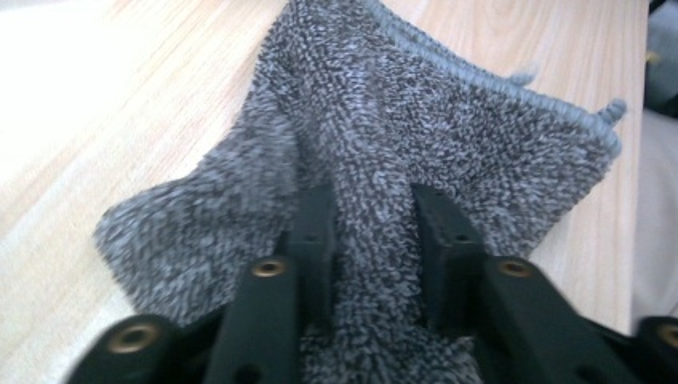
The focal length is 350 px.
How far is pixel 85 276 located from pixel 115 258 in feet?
0.084

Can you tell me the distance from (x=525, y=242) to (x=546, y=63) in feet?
0.360

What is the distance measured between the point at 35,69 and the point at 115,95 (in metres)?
0.031

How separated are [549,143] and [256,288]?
106 mm

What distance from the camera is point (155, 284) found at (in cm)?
8.6

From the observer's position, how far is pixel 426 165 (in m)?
0.110

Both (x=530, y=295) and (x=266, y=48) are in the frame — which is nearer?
(x=530, y=295)

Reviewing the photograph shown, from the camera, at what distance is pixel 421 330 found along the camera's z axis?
0.081 meters

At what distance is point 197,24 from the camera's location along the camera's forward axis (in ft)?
0.474

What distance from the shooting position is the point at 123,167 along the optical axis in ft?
0.381

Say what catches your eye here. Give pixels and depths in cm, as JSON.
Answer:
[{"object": "grey terry cloth", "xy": [448, 120], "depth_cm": 12.3}]

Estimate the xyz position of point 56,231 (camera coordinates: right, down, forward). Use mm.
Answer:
(-87, 12, 105)

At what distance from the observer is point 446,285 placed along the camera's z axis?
0.238 feet

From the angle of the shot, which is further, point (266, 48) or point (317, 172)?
point (266, 48)

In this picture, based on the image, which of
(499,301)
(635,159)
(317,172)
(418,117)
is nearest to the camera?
(499,301)

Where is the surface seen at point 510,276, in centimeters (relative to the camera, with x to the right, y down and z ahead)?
(3.3, 1.6, 6.7)

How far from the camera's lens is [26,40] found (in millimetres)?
131

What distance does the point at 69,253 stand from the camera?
10.4 centimetres
